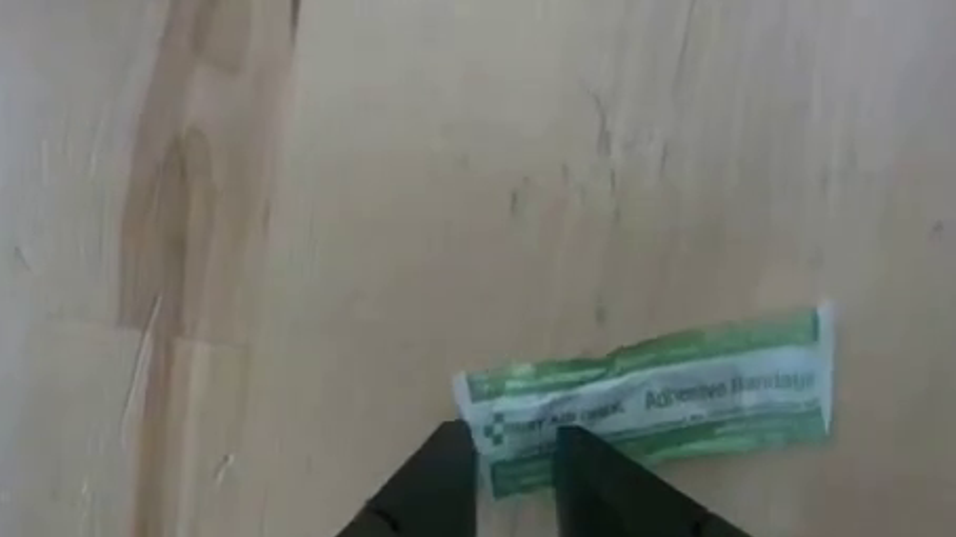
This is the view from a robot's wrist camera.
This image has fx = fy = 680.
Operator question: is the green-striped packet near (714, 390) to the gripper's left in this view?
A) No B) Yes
A)

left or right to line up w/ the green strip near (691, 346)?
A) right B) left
A)

